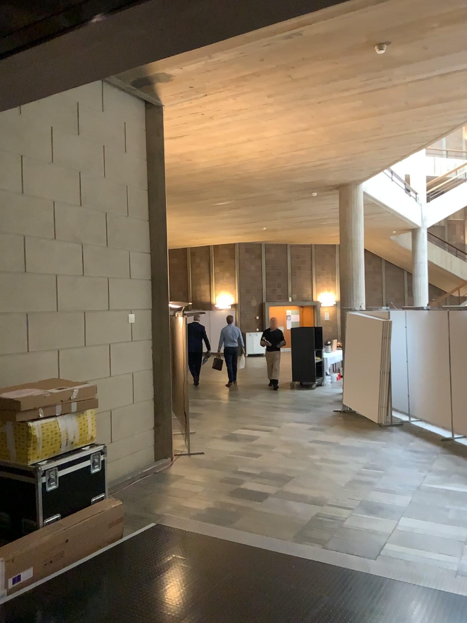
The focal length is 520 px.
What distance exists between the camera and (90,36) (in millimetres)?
1706

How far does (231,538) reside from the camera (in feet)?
15.2

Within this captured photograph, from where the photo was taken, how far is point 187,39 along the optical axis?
1.72 metres

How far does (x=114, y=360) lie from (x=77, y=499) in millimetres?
1260

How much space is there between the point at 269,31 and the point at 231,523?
4226 mm

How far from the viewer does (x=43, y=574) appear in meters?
3.91

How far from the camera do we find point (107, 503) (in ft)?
15.0

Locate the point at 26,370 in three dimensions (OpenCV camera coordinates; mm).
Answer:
(-1749, 507, 4367)

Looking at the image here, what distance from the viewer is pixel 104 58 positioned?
1.85 metres

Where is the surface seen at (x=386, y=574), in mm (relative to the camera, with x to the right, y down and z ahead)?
(1151, 2000, 3922)

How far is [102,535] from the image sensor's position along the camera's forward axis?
4461 mm

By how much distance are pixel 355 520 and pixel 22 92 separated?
4370 millimetres

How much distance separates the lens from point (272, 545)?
4.47 m

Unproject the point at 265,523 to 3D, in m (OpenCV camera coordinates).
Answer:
(0.28, 1.97, 4.78)

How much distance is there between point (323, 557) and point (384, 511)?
1.06 m

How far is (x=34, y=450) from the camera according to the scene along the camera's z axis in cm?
431
